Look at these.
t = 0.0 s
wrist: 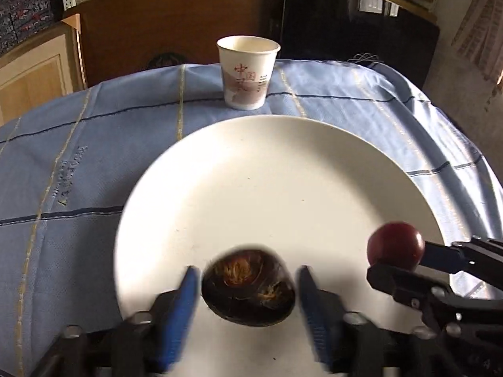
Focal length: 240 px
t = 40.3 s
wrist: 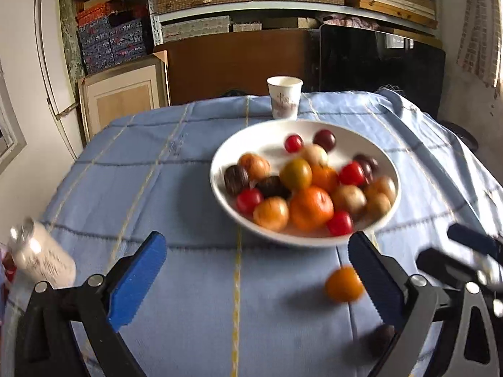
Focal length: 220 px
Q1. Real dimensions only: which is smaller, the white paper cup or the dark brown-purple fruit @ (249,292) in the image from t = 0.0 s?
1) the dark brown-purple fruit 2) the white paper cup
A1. 1

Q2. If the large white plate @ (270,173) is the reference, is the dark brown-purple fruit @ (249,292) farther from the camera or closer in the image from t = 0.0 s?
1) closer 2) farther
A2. 1

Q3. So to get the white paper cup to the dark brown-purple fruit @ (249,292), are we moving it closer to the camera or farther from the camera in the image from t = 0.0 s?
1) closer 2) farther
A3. 1

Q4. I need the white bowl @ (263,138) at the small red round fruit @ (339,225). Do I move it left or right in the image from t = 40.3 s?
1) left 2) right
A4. 2

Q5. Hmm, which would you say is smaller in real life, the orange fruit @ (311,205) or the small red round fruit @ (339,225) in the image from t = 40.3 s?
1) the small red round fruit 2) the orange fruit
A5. 1

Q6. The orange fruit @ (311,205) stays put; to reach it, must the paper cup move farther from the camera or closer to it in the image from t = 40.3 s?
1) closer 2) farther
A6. 1

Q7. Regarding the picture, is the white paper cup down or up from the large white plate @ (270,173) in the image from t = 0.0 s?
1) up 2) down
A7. 1

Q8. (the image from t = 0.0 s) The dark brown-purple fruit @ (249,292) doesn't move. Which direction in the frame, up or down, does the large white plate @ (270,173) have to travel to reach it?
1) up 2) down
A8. 2

